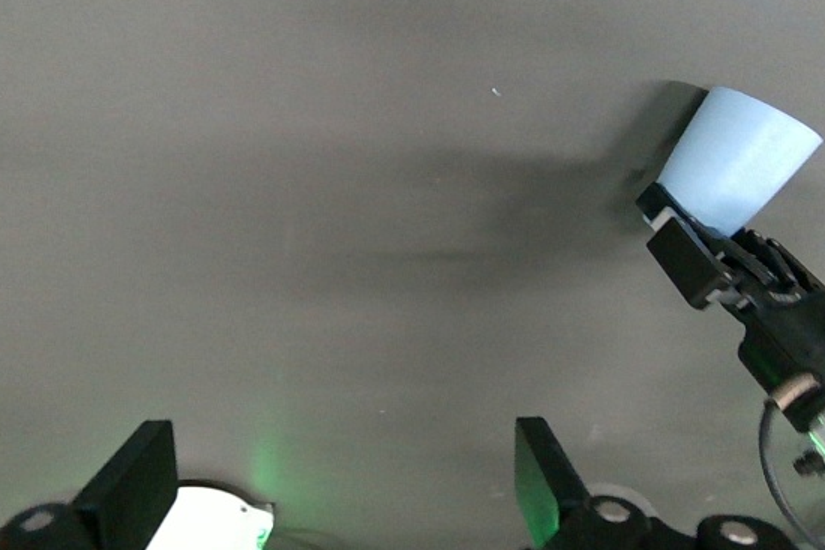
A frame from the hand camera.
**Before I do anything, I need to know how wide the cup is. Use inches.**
2.9 inches

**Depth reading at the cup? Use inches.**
15.2 inches

